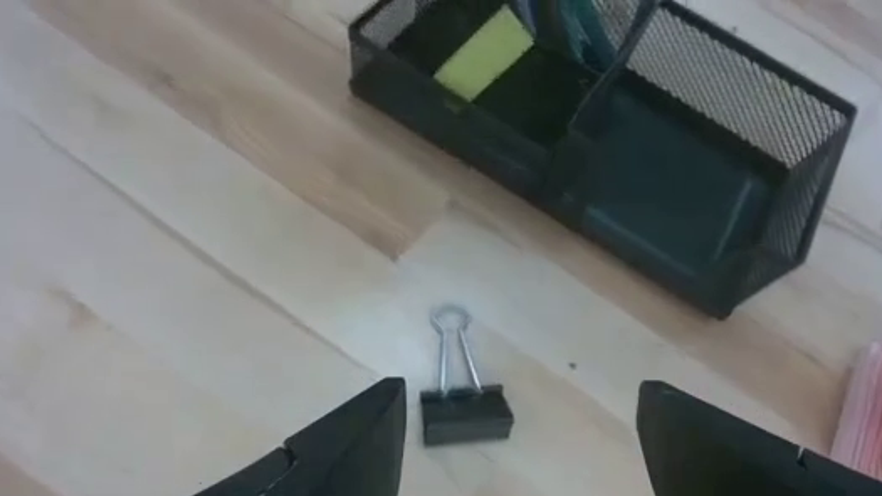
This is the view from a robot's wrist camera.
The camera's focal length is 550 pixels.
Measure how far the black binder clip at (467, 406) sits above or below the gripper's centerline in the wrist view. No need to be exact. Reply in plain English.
In the wrist camera image, the vertical offset of the black binder clip at (467, 406) from the gripper's pointing line is 5 cm down.
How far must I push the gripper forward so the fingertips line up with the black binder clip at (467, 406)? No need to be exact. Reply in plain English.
The fingertips would come level with the black binder clip at (467, 406) after a forward move of 9 cm.
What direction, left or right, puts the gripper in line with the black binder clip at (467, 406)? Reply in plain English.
With respect to the fingers, the black binder clip at (467, 406) is located on the left.
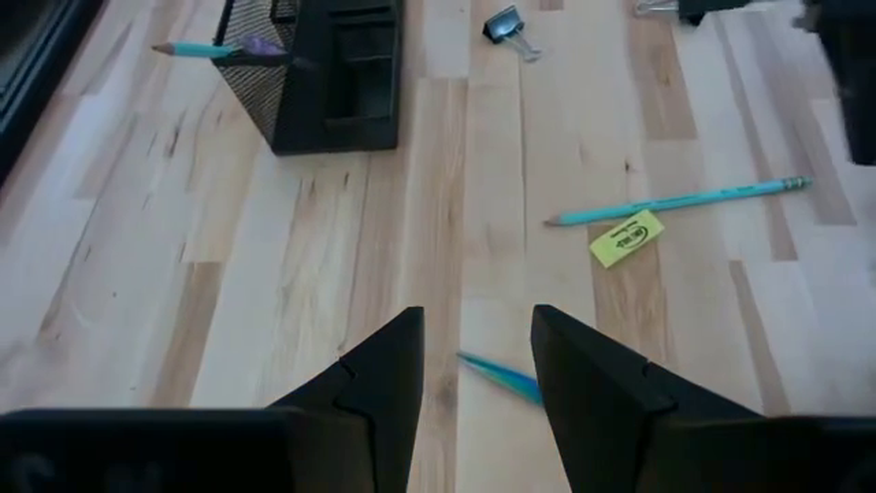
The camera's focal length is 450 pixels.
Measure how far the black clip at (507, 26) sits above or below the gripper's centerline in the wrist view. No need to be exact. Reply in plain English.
In the wrist camera image, the vertical offset of the black clip at (507, 26) from the gripper's pointing line is 11 cm up.
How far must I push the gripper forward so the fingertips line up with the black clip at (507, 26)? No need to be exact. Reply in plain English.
The fingertips would come level with the black clip at (507, 26) after a forward move of 35 cm.
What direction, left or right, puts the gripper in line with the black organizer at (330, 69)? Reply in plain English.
With respect to the fingers, the black organizer at (330, 69) is located on the left.
